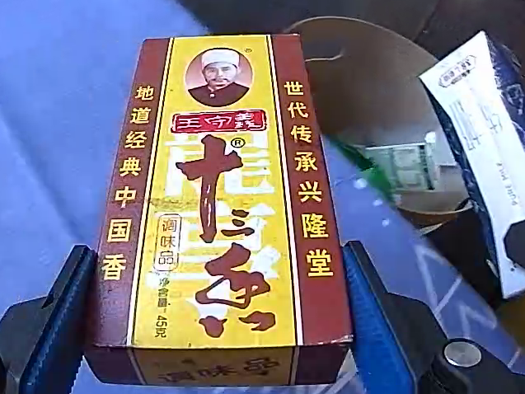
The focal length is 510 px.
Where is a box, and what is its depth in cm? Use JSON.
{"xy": [217, 279], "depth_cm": 10.2}
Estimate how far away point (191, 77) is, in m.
0.15
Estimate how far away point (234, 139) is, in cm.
12.8
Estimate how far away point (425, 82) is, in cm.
24.4
